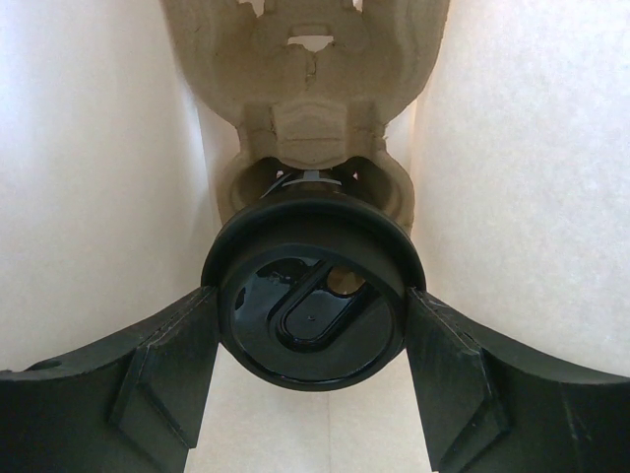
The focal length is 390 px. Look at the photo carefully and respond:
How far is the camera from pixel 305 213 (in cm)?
13.5

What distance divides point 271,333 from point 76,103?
5.42 inches

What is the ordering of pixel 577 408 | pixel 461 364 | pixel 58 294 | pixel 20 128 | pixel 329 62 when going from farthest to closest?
pixel 58 294
pixel 20 128
pixel 329 62
pixel 461 364
pixel 577 408

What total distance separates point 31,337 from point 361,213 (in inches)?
6.79

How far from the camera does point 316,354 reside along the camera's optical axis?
14.2cm

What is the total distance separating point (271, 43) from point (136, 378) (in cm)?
11.6

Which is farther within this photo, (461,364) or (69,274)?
(69,274)

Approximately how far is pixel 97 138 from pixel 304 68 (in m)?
0.113

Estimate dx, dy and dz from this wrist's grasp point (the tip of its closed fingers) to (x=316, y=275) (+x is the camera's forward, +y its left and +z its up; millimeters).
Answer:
(-18, -4, 5)

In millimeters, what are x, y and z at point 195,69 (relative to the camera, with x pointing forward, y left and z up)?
(135, 41, 58)

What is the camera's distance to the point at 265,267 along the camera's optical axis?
130 mm

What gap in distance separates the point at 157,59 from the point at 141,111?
0.027m

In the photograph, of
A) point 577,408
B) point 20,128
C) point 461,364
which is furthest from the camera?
point 20,128

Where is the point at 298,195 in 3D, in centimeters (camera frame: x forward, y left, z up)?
(13.4, 0.5, 1.4)

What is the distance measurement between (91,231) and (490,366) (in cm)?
19.0

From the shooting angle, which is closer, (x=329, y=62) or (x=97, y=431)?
(x=97, y=431)

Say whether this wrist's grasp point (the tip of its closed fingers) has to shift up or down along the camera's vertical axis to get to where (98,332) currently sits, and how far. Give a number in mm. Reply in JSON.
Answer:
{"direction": "down", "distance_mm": 34}

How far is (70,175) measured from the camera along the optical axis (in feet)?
0.592

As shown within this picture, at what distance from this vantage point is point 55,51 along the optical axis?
16.5cm

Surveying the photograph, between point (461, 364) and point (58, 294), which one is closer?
point (461, 364)

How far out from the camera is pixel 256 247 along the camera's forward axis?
0.128 meters

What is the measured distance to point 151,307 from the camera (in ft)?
0.744

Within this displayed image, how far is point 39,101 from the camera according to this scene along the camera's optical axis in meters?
0.165

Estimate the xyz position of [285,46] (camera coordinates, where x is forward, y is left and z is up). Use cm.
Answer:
(13.5, 0.9, 6.6)

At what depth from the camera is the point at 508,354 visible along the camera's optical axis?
0.253ft

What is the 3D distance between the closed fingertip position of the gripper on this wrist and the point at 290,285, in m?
0.016

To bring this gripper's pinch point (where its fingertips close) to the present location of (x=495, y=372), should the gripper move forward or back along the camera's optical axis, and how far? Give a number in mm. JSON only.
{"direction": "back", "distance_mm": 76}
